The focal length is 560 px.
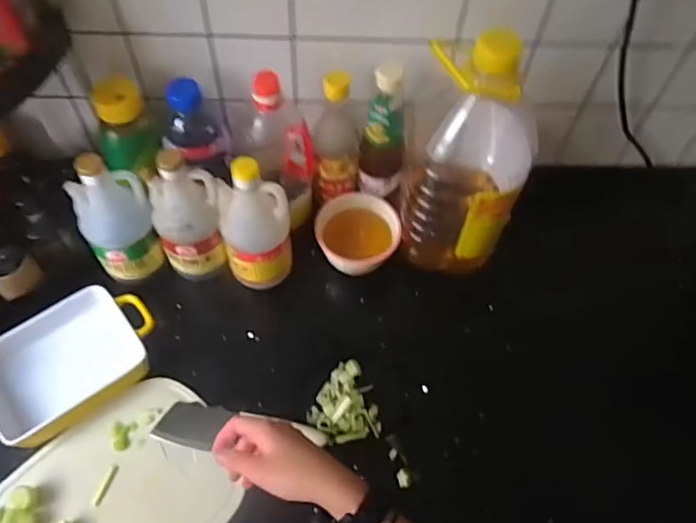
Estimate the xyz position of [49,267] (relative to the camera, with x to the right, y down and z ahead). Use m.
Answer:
(-0.415, 0.008, 0.777)

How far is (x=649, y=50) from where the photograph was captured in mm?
734

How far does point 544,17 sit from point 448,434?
1.720 ft

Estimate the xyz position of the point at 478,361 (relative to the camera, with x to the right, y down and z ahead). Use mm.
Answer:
(178, 136, 764)

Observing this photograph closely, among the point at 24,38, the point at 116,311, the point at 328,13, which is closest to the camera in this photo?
the point at 24,38

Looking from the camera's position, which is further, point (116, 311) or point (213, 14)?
point (116, 311)

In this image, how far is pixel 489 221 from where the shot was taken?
0.710m

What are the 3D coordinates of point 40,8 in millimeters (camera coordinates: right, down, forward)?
(-326, -268, 593)

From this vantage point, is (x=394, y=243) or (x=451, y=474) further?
(x=394, y=243)

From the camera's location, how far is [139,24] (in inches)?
26.42

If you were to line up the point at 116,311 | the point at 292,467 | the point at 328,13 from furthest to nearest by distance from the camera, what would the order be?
1. the point at 116,311
2. the point at 328,13
3. the point at 292,467

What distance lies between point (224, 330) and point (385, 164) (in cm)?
32.2

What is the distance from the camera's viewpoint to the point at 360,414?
2.302ft

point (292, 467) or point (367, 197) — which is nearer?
point (292, 467)

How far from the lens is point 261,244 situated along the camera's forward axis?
2.325 ft

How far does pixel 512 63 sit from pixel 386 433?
0.455 metres

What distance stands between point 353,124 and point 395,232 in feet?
0.526

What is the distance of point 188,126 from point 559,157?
56.5cm

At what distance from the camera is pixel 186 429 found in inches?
27.44

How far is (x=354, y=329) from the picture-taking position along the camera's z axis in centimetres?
77.7

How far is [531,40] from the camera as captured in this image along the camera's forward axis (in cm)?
70.0

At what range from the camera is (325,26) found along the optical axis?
0.669 metres

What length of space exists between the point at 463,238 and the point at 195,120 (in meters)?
0.380
